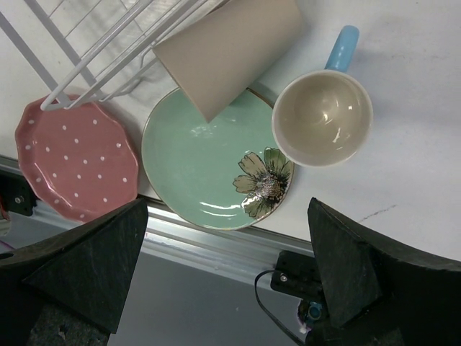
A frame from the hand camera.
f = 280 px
Which side edge, right or left, could the light-blue cup at x=322, y=115 reach only after the longer sideways trip?
left
If the column index for the light-blue cup at x=322, y=115 were accidentally copied from the beige cup at x=217, y=57, would it be too small or too large, with columns numbered left to right?
too small
